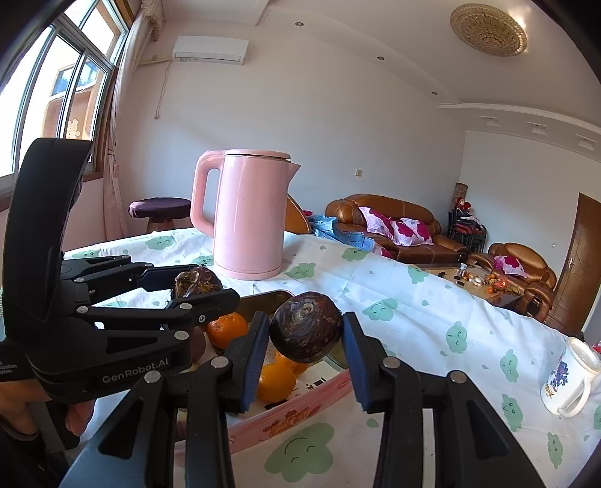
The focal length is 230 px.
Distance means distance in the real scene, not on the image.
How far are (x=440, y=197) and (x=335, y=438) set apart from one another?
4424 millimetres

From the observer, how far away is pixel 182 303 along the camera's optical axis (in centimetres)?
11.8

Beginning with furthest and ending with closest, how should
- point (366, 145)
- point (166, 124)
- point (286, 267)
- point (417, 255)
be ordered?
point (366, 145) > point (417, 255) > point (166, 124) > point (286, 267)

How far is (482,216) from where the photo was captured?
326.7 centimetres

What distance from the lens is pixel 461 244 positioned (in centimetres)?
297.9

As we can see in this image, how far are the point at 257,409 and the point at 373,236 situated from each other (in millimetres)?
2153

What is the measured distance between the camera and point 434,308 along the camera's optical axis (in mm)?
353

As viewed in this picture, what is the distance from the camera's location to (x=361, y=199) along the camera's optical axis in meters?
2.72

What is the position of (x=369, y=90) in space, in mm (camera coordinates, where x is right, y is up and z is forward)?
(888, 2277, 2425)

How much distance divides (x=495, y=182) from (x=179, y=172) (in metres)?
4.89

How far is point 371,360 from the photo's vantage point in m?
0.08

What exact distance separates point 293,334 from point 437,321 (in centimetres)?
33.3

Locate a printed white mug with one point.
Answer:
(573, 379)

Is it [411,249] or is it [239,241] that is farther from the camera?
[411,249]

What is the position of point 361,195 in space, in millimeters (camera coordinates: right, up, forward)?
(744, 805, 2819)

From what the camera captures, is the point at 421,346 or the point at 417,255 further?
the point at 417,255

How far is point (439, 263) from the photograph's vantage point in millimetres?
2552

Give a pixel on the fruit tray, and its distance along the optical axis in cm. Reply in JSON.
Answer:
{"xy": [301, 405], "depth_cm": 15.3}

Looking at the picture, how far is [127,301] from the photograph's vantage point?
10.36 inches
